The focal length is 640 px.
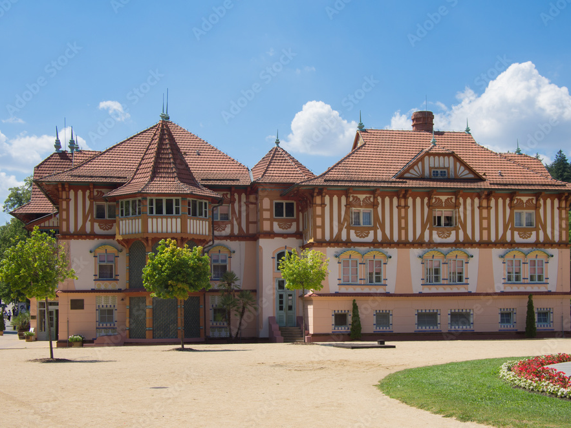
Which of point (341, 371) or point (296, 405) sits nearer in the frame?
point (296, 405)

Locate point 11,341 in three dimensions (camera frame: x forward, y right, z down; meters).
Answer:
(42.74, -18.04, 8.38)

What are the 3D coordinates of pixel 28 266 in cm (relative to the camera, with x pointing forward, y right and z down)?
(2490, -987, 200)

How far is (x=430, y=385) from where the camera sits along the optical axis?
1624 centimetres

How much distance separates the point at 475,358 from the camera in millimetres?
23263

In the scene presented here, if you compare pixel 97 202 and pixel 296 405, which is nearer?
pixel 296 405

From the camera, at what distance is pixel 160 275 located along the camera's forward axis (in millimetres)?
28518

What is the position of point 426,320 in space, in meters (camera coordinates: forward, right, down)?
(36.50, 8.03, 6.06)

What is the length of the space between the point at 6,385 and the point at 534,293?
29580mm

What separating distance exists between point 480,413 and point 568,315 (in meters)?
27.9

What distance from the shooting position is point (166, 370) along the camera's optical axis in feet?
67.1

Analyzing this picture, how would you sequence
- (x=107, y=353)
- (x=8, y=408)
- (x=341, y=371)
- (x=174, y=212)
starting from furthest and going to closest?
(x=174, y=212)
(x=107, y=353)
(x=341, y=371)
(x=8, y=408)

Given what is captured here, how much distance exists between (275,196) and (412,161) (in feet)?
27.2

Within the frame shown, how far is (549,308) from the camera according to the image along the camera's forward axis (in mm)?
37435

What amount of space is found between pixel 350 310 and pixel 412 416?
22461 mm

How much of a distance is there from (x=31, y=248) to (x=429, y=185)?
21.4 metres

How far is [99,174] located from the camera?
37749 mm

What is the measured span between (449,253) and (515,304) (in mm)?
4910

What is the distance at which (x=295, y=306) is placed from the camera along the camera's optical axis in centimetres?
3849

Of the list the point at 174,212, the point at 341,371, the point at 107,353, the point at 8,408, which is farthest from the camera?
the point at 174,212

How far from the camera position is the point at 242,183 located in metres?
38.7

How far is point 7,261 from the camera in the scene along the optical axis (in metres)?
24.8
